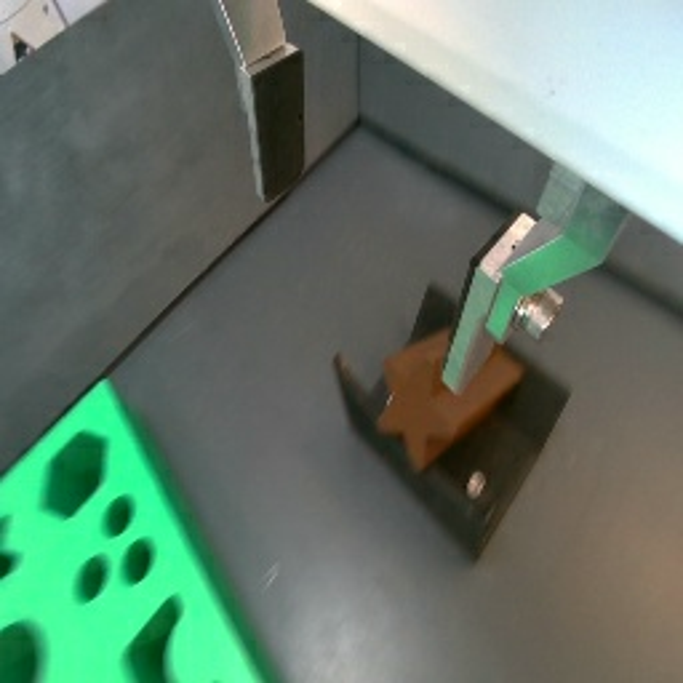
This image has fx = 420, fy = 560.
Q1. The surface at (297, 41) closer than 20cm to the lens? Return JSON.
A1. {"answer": false}

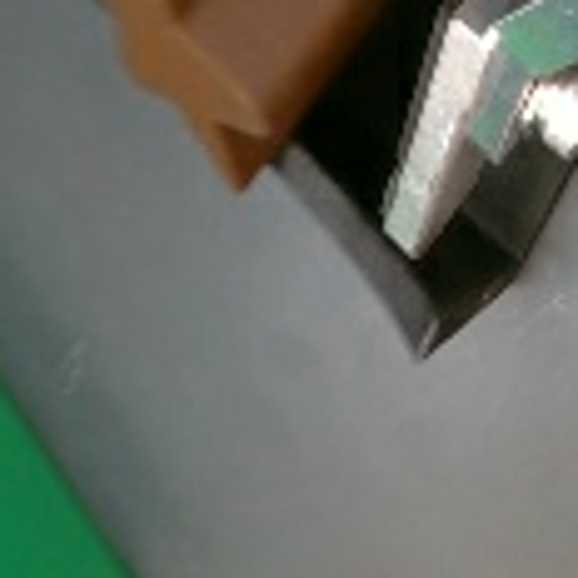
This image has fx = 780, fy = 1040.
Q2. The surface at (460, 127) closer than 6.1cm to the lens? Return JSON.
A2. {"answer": false}

